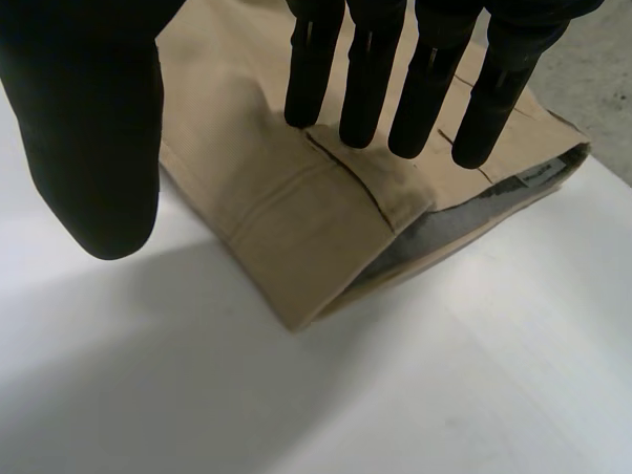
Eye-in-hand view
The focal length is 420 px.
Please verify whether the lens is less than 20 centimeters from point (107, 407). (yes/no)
yes
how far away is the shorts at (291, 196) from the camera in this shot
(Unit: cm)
15.7 centimeters
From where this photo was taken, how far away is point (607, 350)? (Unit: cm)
23.9 centimeters
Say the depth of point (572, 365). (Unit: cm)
21.4 centimeters
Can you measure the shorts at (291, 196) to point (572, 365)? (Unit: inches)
6.8 inches
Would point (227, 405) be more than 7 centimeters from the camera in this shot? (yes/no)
yes
